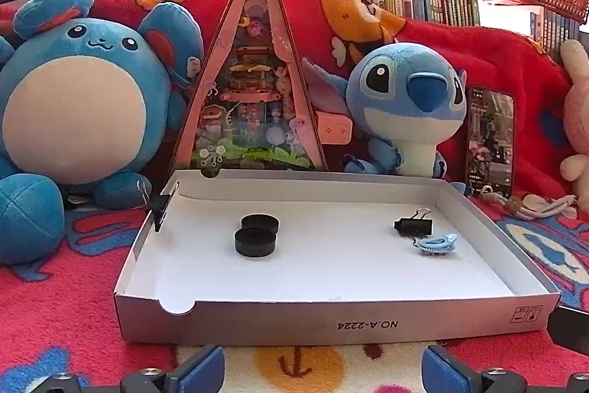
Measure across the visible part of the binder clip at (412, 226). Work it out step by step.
Actual span ≈ 3.8 cm
Edges: (396, 231), (432, 220)
Span in the image = √((432 − 396)² + (231 − 220)²) = 38 px
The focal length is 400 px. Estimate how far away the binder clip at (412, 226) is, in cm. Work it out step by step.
Distance = focal length × actual span / span in the image = 400 × 3.8 / 38 = 40.0 cm
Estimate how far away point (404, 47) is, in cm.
41.1
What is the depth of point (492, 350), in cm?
25.6
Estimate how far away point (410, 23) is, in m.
0.498
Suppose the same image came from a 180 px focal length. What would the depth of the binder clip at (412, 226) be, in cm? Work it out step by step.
Distance = focal length × actual span / span in the image = 180 × 3.8 / 38 = 18.0 cm
